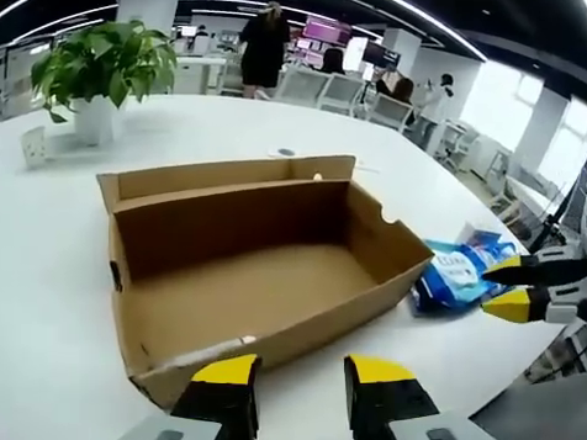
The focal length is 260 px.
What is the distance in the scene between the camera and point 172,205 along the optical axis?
22.7 cm

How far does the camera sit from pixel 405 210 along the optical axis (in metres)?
0.511

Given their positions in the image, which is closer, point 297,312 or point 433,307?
point 297,312

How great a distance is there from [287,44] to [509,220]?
2.778m

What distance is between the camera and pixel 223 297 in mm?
255

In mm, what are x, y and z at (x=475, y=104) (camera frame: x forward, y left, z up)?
(4135, -3780, 2575)

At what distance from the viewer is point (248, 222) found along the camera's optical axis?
293mm

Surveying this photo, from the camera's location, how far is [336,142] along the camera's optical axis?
756mm

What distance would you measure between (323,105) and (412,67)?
482.6cm

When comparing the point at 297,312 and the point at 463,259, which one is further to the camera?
the point at 463,259

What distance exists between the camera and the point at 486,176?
3.853 meters

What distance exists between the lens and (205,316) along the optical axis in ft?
0.763

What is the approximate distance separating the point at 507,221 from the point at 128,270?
2.518 metres

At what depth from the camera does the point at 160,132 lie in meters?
0.573

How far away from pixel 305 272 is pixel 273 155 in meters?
0.336

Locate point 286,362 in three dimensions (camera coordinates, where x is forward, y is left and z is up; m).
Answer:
(0.213, 0.007, -0.130)

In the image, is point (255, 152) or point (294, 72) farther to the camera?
point (294, 72)

